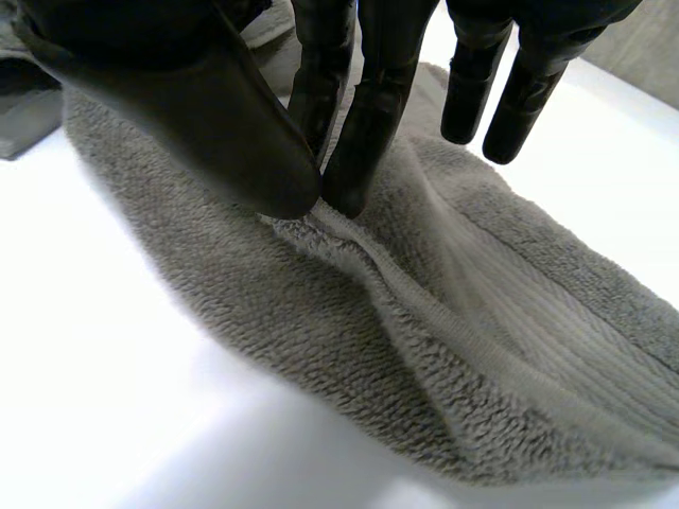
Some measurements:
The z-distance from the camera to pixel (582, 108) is 52.1 centimetres.
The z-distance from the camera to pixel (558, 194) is 41.1 centimetres.
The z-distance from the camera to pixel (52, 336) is 22.9 centimetres.
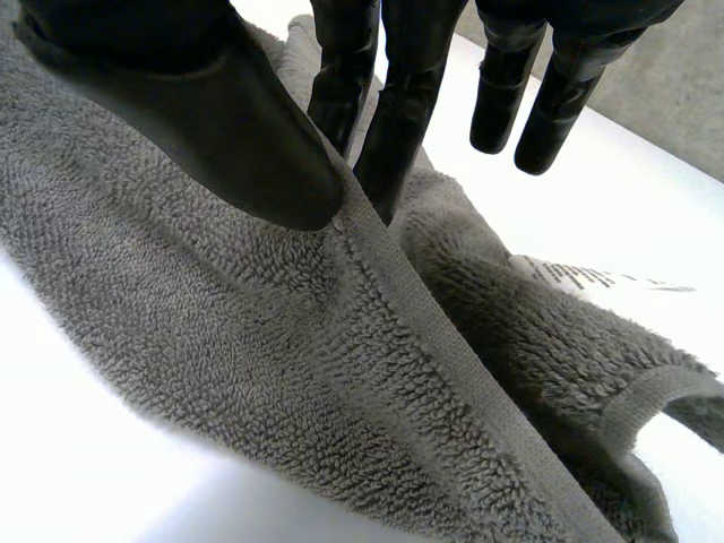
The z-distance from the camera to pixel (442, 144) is 48.0 centimetres.
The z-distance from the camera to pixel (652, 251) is 42.9 centimetres.
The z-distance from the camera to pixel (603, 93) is 64.5 centimetres.
